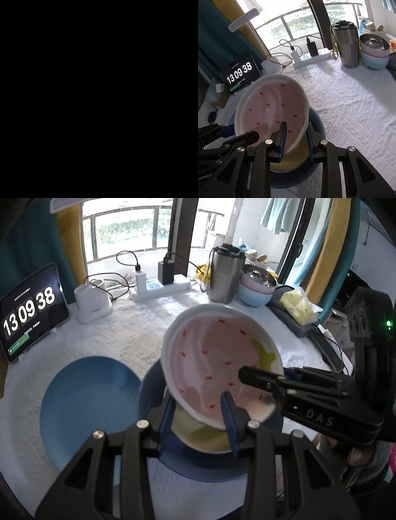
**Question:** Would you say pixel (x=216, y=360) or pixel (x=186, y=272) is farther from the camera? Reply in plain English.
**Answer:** Farther: pixel (x=186, y=272)

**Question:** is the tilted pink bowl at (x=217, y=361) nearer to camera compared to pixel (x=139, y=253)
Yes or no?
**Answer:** Yes.

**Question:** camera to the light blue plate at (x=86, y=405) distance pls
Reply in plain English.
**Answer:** Approximately 0.180 m.

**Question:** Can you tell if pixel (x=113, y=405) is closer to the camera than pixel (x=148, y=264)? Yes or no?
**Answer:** Yes.

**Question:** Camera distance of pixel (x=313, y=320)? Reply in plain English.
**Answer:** The camera is 0.361 m from pixel (x=313, y=320).

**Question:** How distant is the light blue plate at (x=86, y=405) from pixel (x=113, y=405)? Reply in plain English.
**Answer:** About 0.049 m, straight-line.

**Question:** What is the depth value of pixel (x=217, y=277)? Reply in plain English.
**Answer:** Looks like 0.346 m.

